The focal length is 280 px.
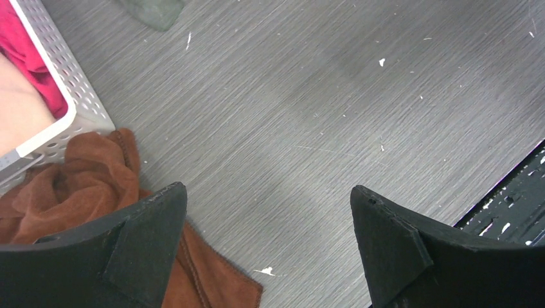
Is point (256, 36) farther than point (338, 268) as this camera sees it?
Yes

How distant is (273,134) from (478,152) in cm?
23.7

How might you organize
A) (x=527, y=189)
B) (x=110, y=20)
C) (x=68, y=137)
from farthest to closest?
(x=110, y=20) > (x=527, y=189) > (x=68, y=137)

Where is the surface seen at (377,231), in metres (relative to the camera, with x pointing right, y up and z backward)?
(0.041, -0.030, -0.108)

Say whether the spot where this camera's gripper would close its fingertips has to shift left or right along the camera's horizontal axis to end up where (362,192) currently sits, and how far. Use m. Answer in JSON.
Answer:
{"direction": "right", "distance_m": 0.044}

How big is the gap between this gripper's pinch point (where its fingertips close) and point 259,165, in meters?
0.174

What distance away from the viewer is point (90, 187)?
10.11 inches

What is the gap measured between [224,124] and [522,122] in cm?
34.8

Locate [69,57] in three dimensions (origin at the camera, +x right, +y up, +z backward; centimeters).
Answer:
(-24.0, 11.7, -32.6)

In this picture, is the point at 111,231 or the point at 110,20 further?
the point at 110,20

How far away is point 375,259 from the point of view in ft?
0.365

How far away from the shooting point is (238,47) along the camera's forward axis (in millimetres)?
345

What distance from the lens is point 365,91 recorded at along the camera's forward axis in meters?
0.331

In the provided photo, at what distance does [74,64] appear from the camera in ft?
1.071

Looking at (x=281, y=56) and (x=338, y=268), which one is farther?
(x=281, y=56)

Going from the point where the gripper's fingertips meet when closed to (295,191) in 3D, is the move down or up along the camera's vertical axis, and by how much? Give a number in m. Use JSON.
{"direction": "down", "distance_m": 0.023}

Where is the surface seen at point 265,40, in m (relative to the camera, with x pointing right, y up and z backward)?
(-0.008, 0.144, -0.345)

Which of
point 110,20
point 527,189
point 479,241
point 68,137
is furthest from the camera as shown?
point 110,20

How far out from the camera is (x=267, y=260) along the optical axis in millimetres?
307

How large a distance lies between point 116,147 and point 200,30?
0.177 meters

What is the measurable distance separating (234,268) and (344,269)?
120 millimetres

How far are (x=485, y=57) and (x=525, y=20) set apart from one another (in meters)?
0.070

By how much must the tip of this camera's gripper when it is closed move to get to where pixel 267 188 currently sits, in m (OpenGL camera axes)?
(-0.003, -0.019, -0.169)

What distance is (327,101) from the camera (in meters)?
0.331

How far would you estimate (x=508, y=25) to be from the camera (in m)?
0.338

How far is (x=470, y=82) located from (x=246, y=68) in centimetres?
26.9

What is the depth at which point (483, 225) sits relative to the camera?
0.996 feet
